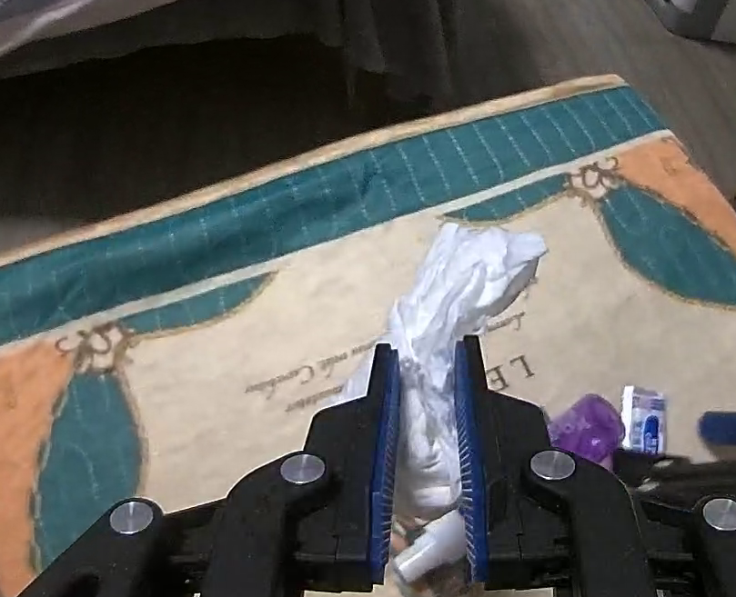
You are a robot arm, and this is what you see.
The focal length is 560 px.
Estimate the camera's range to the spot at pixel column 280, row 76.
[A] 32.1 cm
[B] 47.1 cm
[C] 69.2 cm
C
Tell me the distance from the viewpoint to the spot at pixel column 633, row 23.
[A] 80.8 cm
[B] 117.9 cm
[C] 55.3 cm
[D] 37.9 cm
A
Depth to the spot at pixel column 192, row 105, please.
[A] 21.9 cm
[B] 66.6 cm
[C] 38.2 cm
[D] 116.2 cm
B
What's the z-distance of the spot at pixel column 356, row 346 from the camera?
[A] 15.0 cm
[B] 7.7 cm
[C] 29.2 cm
C
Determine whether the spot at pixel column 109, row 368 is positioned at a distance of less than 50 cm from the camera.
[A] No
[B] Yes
B
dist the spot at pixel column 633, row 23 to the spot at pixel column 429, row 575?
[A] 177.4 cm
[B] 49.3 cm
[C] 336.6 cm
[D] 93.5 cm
D
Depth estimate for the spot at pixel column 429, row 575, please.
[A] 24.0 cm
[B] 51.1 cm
A
